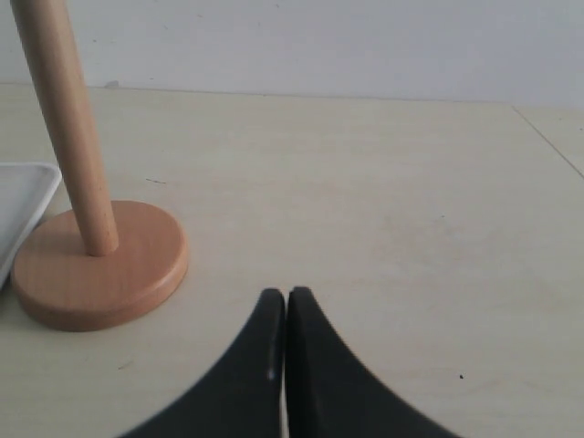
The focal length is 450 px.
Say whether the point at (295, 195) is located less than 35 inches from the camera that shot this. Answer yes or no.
Yes.
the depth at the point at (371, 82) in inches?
25.7
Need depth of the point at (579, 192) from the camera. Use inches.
19.2
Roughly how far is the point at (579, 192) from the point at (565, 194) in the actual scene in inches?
0.8
